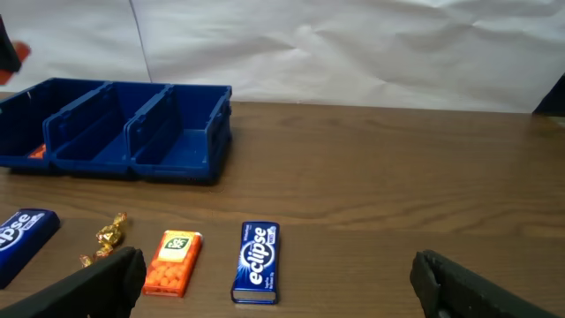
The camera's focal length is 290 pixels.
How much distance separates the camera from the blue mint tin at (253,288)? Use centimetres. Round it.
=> Approximately 24cm.
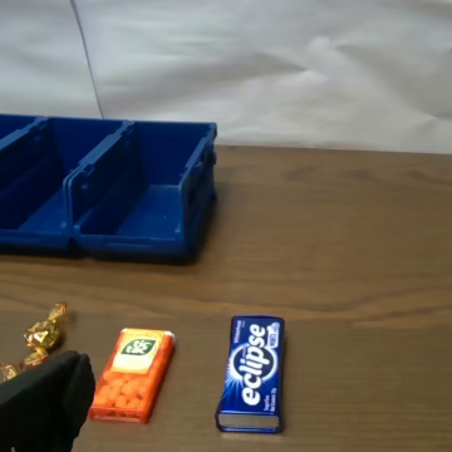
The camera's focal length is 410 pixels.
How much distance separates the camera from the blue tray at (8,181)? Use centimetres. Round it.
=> Approximately 40cm.
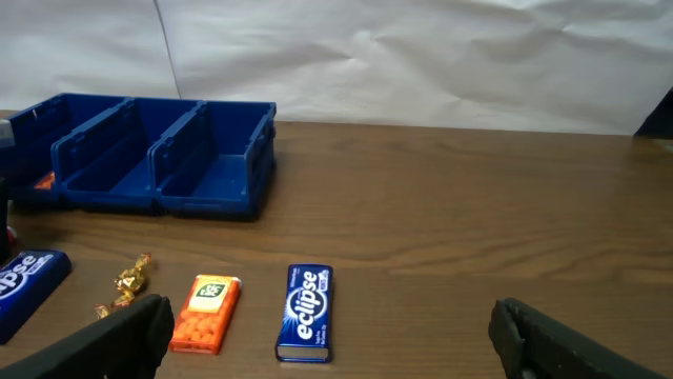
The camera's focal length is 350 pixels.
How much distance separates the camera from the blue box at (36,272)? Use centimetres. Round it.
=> Approximately 28cm.
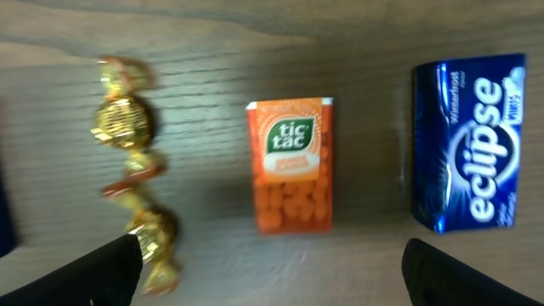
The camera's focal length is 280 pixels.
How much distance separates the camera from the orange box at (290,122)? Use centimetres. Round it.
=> Approximately 12cm.
